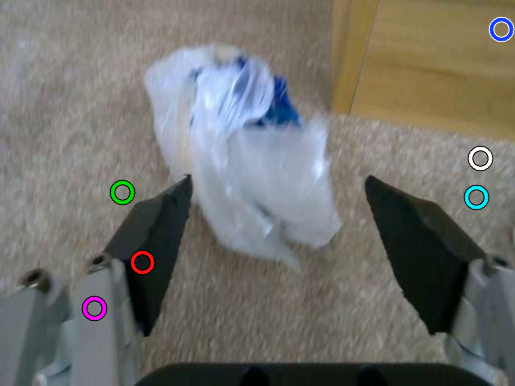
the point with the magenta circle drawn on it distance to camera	6.4 cm
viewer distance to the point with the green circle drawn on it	19.0 cm
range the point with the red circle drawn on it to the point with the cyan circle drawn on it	20.7 cm
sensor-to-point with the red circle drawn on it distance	7.8 cm
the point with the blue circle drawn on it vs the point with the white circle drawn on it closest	The point with the blue circle drawn on it
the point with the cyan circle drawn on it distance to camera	17.4 cm
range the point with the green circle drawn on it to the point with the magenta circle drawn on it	14.1 cm
